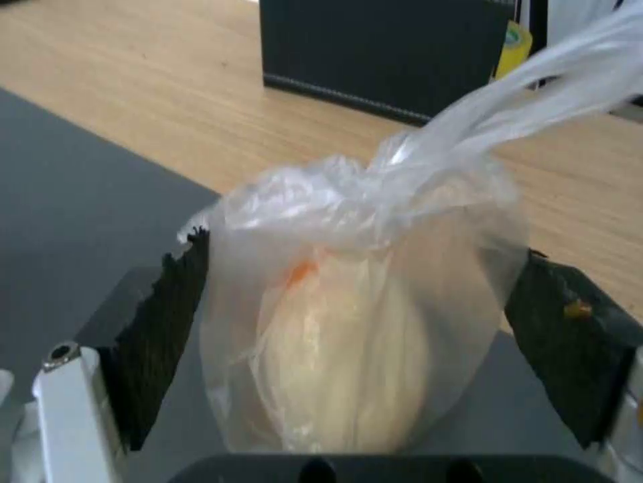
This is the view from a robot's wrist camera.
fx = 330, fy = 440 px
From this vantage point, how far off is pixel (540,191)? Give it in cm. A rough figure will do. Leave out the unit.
27
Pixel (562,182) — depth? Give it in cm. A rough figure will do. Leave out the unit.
28
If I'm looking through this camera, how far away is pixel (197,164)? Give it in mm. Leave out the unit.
252
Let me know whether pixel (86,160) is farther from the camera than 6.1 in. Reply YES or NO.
YES
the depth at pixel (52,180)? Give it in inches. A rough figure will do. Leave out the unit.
9
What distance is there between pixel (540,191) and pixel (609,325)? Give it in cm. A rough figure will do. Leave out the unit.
22
